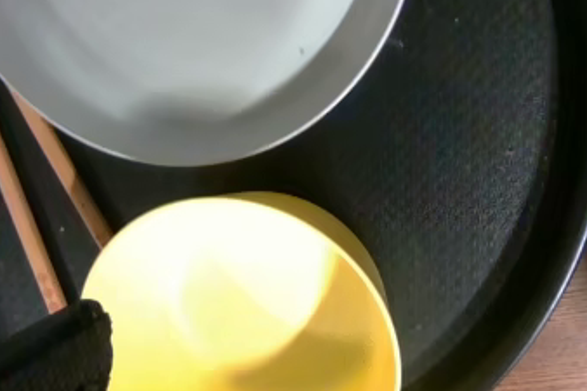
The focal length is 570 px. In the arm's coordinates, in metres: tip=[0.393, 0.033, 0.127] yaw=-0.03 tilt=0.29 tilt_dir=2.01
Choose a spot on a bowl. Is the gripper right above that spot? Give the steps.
Bowl: at (235, 289)
Spot straight below the gripper: (422, 158)
Offset right in the picture ≈ -0.078 m
Offset up in the picture ≈ -0.059 m
Picture right, in the arm's axes = (cos(yaw), sin(yaw)) = (cos(-0.03), sin(-0.03)) = (1.000, -0.030)
Picture up, in the arm's axes = (-sin(yaw), cos(yaw)) = (0.030, 1.000)
Move = offset right · picture right + offset up · picture up = -0.078 · (1.000, -0.030) + (-0.059) · (0.030, 1.000) = (-0.080, -0.057) m
New position = tip + move = (0.393, 0.033) + (-0.080, -0.057) = (0.313, -0.024) m
Distance to move = √((-0.080)² + (-0.057)²) = 0.098 m
Lined up (within 0.02 m)? 0.098 ≥ 0.02, so no
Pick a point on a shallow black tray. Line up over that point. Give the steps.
Shallow black tray: at (452, 160)
Spot straight below the gripper: (422, 158)
Offset right in the picture ≈ 0.012 m
Offset up in the picture ≈ 0.000 m
Picture right, in the arm's axes = (cos(yaw), sin(yaw)) = (cos(-0.03), sin(-0.03)) = (1.000, -0.030)
Picture up, in the arm's axes = (-sin(yaw), cos(yaw)) = (0.030, 1.000)
Move = offset right · picture right + offset up · picture up = 0.012 · (1.000, -0.030) + 0.000 · (0.030, 1.000) = (0.012, 0.000) m
New position = tip + move = (0.393, 0.033) + (0.012, 0.000) = (0.405, 0.033) m
Distance to move = √(0.012² + 0.000²) = 0.012 m
Lined up already (within 0.02 m)? 0.012 < 0.02, so yes
